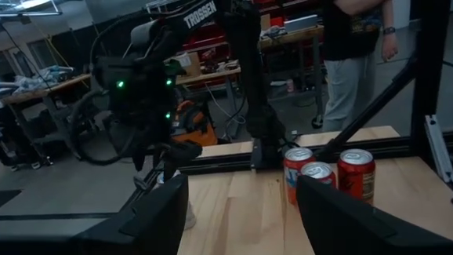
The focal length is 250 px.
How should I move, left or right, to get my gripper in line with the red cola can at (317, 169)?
right
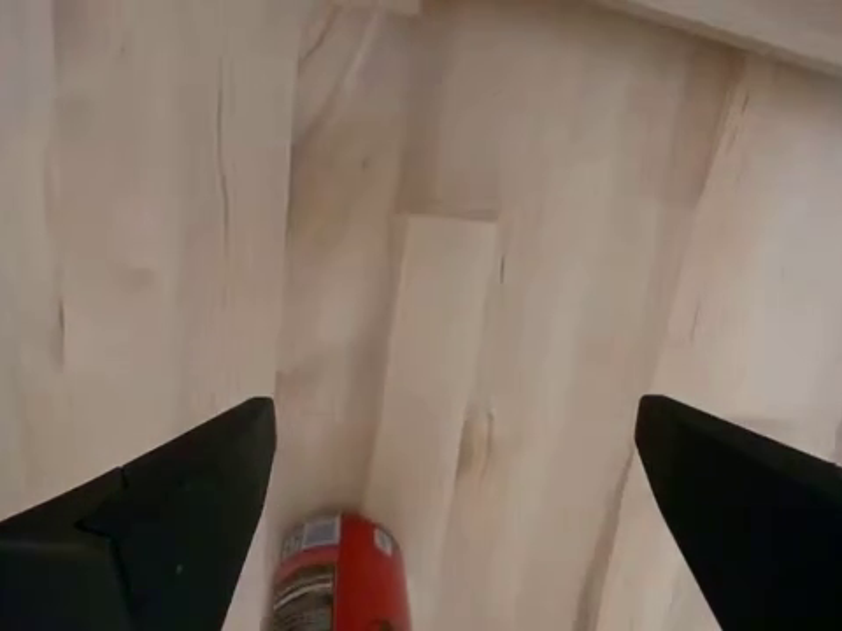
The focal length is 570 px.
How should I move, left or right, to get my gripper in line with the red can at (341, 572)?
left
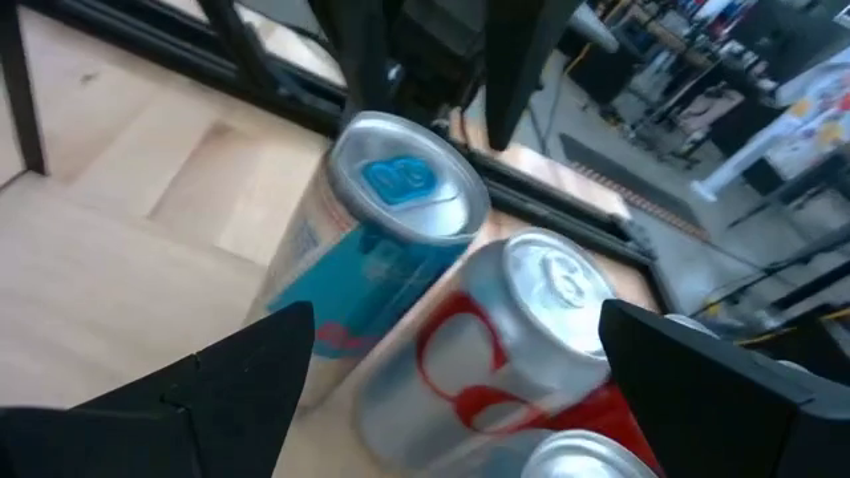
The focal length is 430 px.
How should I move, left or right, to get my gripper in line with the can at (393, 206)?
left
